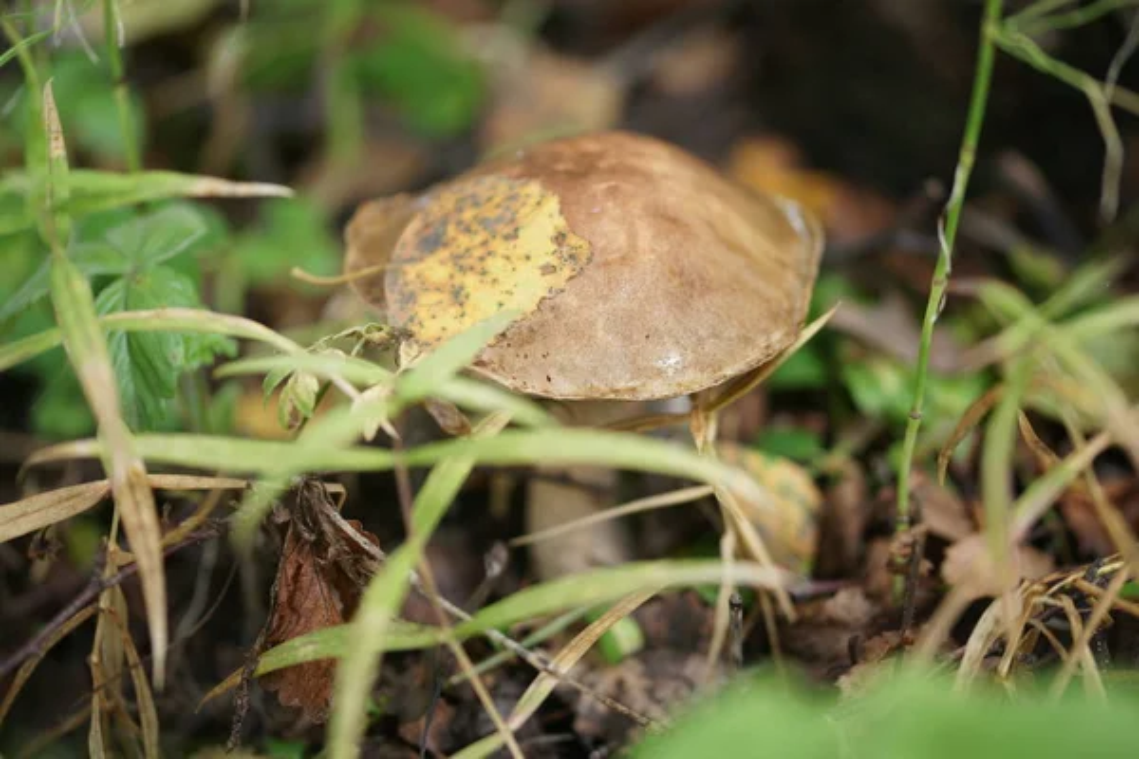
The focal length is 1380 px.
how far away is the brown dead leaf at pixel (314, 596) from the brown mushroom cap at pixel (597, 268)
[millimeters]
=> 79 mm.
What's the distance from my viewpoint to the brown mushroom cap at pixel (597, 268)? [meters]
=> 0.256 m.
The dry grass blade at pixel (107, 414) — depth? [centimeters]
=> 20.6 cm.
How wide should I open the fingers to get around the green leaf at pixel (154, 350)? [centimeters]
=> 2.3 cm.
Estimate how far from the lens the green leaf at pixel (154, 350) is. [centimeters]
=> 25.8 cm.
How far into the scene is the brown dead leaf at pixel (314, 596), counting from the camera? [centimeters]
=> 24.7 cm.
